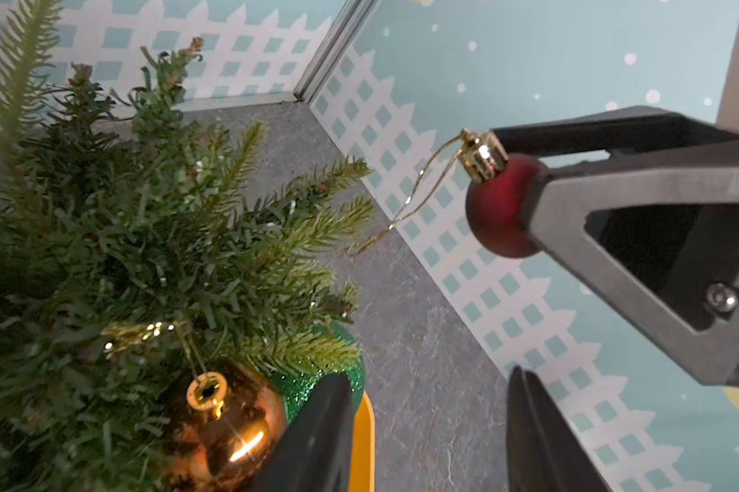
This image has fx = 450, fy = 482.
The alignment correction needed for the small red ball in the end effector's frame is 0.8 inches to the right and 1.2 inches up.
The forward distance from the fingertips along the gripper's axis to the small red ball is 1.7 inches.
